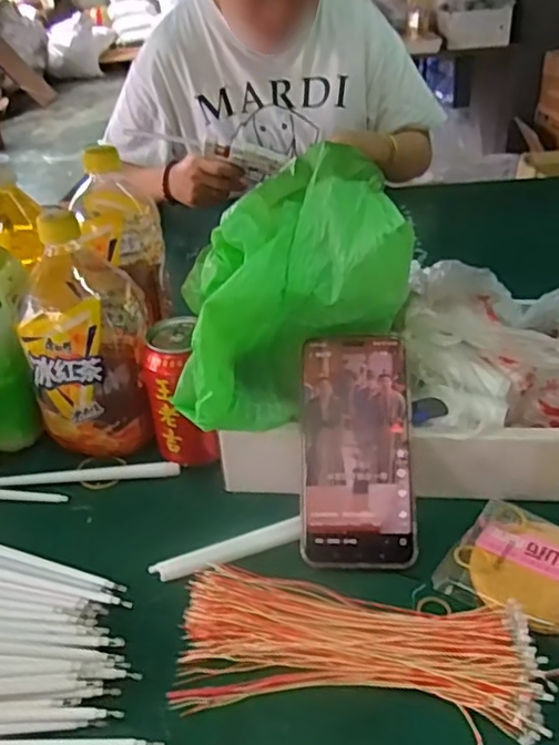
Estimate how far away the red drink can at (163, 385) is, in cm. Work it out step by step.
Opposite edges: (163, 319), (191, 466)
Actual size across the view ≈ 12.3 cm
Size in the image = √((191 - 163)² + (466 - 319)²) = 150 px
Focal length ≈ 660 px
Depth = focal length · actual size / size in the image = 660 · 12.3 / 150 = 54.1 cm
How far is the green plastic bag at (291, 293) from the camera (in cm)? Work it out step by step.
Opposite edges: (172, 405), (394, 202)
Actual size across the view ≈ 20.7 cm
Size in the image = √((394 - 172)² + (405 - 202)²) = 301 px
Depth = focal length · actual size / size in the image = 660 · 20.7 / 301 = 45.4 cm
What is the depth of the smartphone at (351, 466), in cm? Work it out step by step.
Opposite edges: (360, 336), (360, 569)
Actual size across the view ≈ 16.3 cm
Size in the image = 569 - 336 = 233 px
Depth = focal length · actual size / size in the image = 660 · 16.3 / 233 = 46.2 cm
